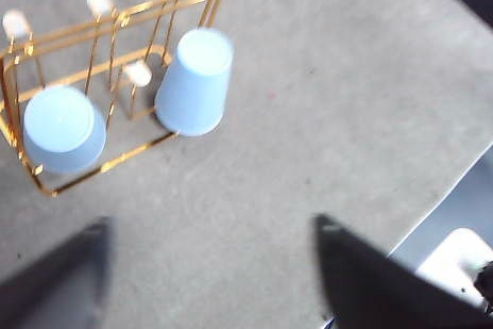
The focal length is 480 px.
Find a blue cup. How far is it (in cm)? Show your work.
Location: (193, 89)
Opposite edges: (166, 71), (227, 91)
Apparent span = √((227 - 166)² + (91 - 71)²) = 64 px
Actual span ≈ 6.8 cm
Distance from the camera = focal length × actual span / apparent span = 480 × 6.8 / 64 = 51.0 cm
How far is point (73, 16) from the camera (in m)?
0.67
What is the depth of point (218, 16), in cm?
73.6
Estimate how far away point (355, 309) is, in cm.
10.4
